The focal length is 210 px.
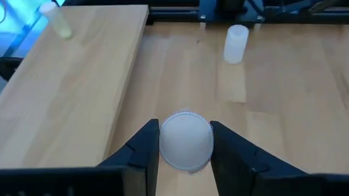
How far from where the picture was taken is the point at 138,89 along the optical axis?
0.355 metres

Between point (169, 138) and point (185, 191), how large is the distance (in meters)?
0.198

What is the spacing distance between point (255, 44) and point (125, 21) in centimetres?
24.8

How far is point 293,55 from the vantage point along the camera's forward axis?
0.369 m

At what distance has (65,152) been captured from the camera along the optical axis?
25.7 cm

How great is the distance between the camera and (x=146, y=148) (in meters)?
0.073

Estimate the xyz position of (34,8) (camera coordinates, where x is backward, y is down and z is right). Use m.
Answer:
(-2.029, -0.907, -1.422)

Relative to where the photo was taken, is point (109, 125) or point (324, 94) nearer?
point (109, 125)

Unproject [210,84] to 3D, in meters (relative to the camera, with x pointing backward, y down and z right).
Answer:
(-0.350, -0.023, 0.060)

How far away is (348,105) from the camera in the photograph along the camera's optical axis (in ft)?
1.022

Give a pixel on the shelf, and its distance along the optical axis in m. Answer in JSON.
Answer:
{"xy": [63, 99], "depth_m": 0.301}

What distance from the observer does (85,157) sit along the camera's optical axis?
0.827 feet

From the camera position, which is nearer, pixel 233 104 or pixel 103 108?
pixel 103 108

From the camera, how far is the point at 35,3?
207.7cm

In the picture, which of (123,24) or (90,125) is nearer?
(90,125)

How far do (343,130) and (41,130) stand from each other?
41.6 centimetres

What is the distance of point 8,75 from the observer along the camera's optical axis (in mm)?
391

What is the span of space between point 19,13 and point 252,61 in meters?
2.481
